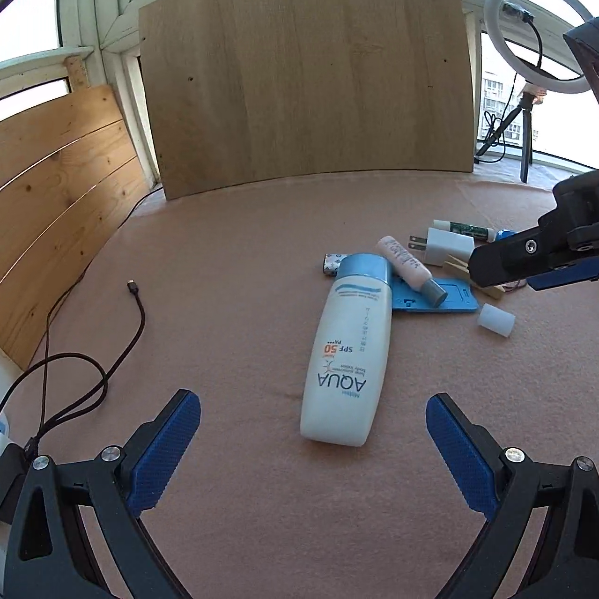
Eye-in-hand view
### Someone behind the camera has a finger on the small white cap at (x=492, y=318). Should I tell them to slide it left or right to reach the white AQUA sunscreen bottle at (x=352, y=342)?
left

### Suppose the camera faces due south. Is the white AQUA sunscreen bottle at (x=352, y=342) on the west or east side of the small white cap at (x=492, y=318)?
east

